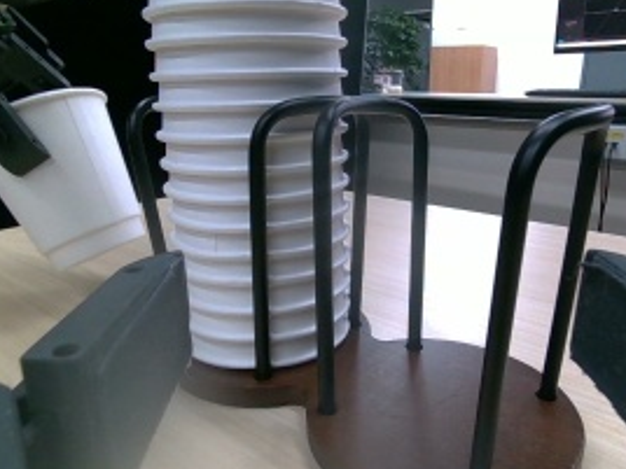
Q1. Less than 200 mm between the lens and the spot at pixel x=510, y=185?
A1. Yes

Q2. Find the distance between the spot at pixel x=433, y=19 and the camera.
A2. 4616 mm

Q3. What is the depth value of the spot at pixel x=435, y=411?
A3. 197 mm

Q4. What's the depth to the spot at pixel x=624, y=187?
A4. 1312 mm

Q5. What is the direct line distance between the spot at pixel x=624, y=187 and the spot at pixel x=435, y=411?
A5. 1377 mm

